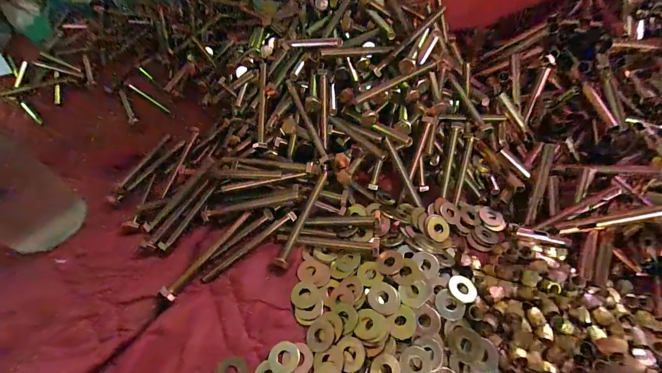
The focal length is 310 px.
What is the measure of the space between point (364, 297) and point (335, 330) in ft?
0.117

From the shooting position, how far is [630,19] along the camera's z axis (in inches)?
12.76

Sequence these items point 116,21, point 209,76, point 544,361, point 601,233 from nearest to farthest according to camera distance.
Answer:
point 544,361 < point 601,233 < point 209,76 < point 116,21

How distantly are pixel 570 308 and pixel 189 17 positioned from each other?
0.629 meters

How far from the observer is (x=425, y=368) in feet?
0.786

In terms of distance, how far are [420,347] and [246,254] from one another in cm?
17.6

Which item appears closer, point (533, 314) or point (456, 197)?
point (533, 314)

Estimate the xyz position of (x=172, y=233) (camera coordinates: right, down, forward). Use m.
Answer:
(-0.161, 0.047, 0.314)

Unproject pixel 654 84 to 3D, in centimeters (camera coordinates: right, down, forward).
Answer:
(32.0, -10.0, 30.5)

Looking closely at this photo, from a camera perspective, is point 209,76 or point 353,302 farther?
point 209,76

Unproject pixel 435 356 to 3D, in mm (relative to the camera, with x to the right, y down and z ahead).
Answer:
(82, 134, 242)

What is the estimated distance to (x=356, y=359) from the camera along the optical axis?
9.44 inches

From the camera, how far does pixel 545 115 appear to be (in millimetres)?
353

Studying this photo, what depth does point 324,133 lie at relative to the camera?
340 millimetres

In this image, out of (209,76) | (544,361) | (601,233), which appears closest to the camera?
(544,361)

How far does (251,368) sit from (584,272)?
0.295m

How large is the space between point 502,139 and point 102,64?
0.604m

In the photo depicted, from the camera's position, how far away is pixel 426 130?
32.4cm

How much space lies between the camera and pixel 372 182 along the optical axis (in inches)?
13.71

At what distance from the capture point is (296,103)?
0.347 m

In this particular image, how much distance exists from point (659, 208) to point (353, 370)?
291 millimetres

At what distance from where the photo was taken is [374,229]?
310 millimetres

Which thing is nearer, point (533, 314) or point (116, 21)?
point (533, 314)
